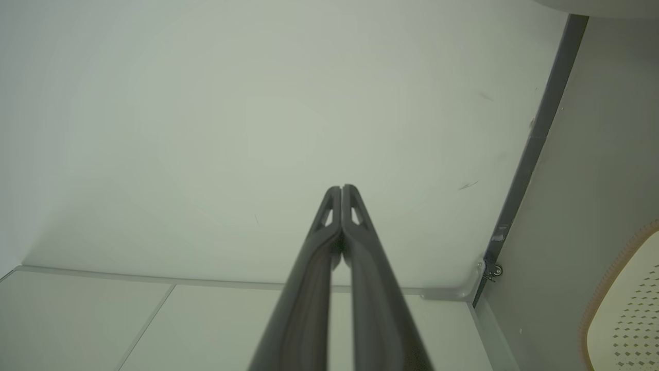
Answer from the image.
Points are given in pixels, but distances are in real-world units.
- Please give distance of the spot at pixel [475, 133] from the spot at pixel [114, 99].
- ~102.1 centimetres
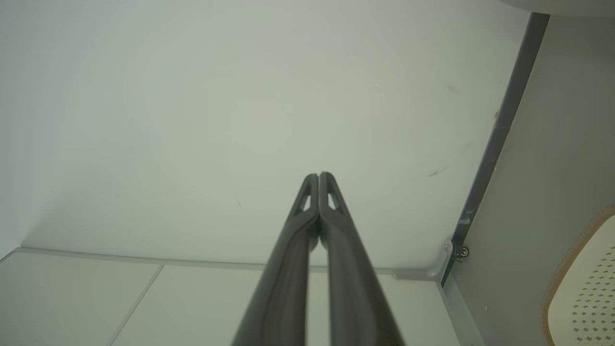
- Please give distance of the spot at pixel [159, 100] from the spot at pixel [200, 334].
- ~80.9 centimetres
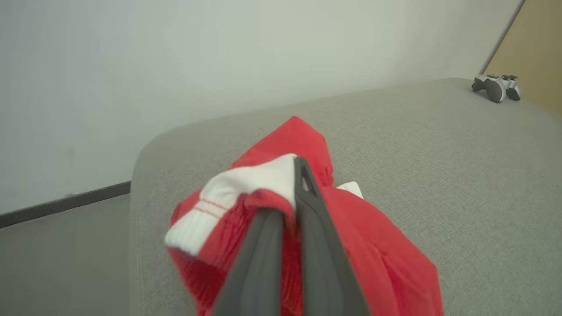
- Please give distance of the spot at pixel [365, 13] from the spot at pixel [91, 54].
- ~72.2 centimetres
